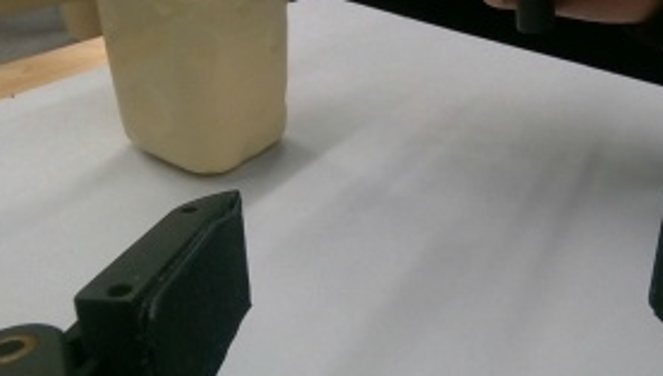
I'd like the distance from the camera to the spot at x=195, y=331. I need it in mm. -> It's roughly 77 millimeters from the lens.
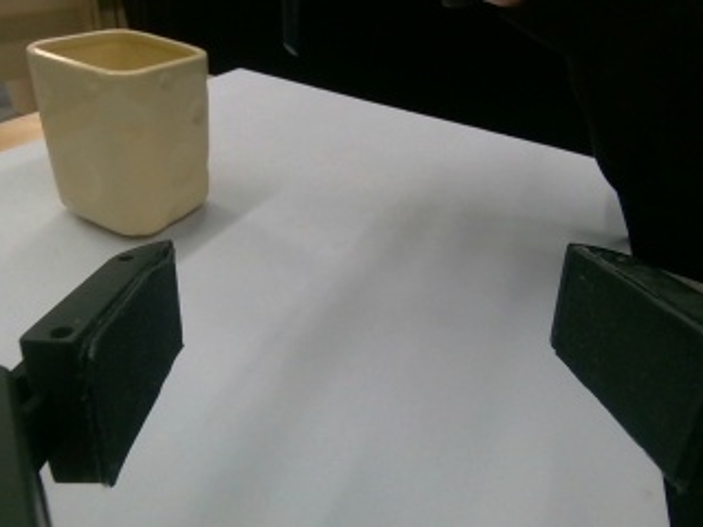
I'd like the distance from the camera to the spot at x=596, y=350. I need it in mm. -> It's roughly 92 millimeters from the lens.
